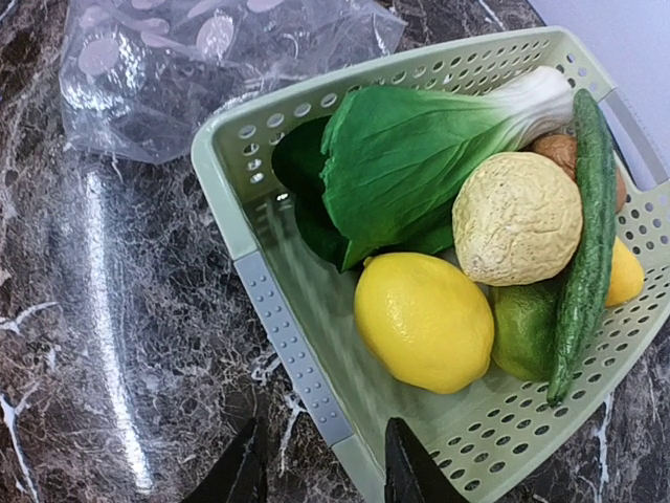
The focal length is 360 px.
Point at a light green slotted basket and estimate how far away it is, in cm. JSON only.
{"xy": [489, 434], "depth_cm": 16.8}
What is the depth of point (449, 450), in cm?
17.4
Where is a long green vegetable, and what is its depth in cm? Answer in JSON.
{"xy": [584, 288], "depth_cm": 14.9}
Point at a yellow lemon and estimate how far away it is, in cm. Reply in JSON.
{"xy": [424, 319], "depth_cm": 16.1}
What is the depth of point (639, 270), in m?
0.18
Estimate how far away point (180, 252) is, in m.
0.22
